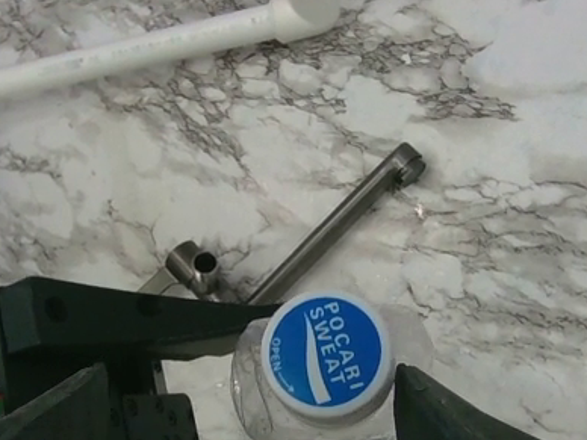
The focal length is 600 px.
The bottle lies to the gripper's right.
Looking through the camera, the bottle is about 13 cm away.
